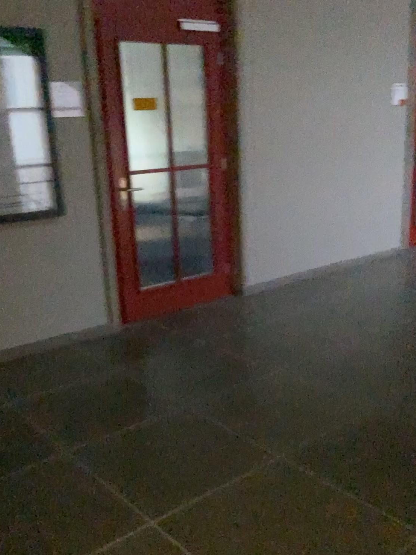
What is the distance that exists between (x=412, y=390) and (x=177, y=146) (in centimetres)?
255

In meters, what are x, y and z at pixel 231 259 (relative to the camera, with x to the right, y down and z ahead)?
(0.19, -0.14, 5.01)

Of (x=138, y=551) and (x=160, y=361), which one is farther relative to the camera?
(x=160, y=361)

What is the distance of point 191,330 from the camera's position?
4297 mm

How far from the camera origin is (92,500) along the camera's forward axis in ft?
7.71

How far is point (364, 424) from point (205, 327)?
168cm

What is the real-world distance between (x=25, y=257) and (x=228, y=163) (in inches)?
74.5

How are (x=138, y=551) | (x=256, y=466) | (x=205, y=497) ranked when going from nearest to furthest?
1. (x=138, y=551)
2. (x=205, y=497)
3. (x=256, y=466)

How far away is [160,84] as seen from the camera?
4.49m

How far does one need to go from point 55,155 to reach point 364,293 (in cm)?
266

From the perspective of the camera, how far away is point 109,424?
2.99 metres

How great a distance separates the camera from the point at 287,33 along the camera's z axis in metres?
4.84

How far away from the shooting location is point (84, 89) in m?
3.99

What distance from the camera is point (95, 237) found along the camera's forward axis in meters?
4.25

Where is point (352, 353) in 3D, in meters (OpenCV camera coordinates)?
(0.90, 0.47, 3.77)

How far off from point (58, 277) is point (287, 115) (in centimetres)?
231

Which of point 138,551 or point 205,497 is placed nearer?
point 138,551

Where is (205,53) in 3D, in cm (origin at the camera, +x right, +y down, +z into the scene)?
(-2, -173, 474)

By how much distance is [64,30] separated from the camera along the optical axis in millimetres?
3866

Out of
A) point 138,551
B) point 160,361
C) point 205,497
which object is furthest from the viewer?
point 160,361

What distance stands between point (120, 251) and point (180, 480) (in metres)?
2.26

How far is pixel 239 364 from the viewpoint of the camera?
367cm
